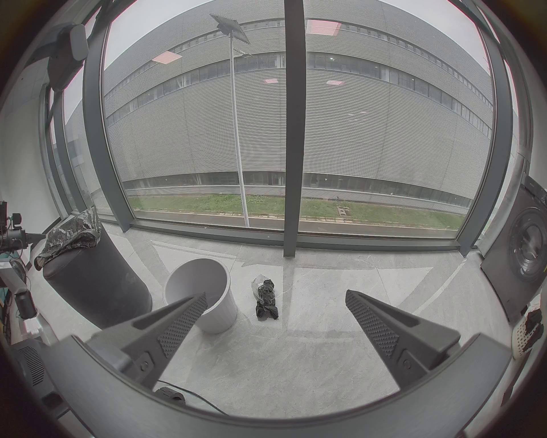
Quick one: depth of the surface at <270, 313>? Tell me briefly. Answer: The depth is 20.9 in.
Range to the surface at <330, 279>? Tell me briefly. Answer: The camera is 26.5 in from the surface at <330, 279>.
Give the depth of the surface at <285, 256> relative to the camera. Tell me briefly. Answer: Close to 32.0 in.
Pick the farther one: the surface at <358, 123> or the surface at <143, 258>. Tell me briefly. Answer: That's the surface at <143, 258>.
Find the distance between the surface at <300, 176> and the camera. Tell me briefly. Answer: Roughly 21.8 in from the viewpoint.
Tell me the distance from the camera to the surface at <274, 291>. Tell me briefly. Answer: Roughly 25.2 in from the viewpoint.
